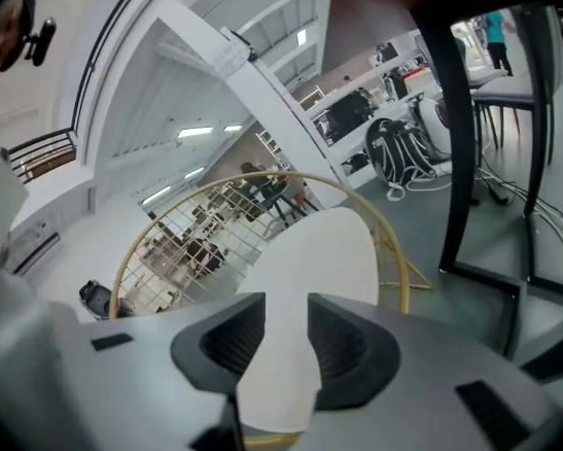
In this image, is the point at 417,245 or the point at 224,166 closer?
the point at 417,245

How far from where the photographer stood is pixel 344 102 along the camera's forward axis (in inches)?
69.75

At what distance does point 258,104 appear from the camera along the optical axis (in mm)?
870

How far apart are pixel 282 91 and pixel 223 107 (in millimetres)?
3836

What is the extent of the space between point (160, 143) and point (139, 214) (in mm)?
1687

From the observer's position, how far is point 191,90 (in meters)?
2.003

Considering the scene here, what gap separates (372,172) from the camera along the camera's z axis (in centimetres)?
140.7

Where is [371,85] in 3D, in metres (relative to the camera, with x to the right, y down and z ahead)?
(3.150, -4.824, 3.797)

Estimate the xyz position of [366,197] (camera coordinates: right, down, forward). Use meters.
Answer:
(0.627, -0.202, 1.047)

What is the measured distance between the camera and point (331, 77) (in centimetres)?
400.2

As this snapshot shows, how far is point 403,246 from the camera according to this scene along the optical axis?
611 mm

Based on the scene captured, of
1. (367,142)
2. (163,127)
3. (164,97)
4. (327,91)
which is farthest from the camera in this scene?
(327,91)

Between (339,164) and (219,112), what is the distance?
13.918ft

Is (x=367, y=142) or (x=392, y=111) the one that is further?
(x=392, y=111)

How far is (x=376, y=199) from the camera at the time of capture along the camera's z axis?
0.961 metres

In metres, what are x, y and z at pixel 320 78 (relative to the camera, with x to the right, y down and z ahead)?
(1.392, -5.159, 4.108)

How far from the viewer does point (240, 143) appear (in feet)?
17.289

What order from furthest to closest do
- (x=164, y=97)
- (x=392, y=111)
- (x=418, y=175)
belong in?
1. (x=164, y=97)
2. (x=392, y=111)
3. (x=418, y=175)

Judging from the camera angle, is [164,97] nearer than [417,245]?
No

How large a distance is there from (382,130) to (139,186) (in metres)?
5.084

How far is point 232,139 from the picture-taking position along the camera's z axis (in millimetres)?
5105

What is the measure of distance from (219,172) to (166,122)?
120.08 inches

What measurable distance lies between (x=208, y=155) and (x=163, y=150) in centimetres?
215.1
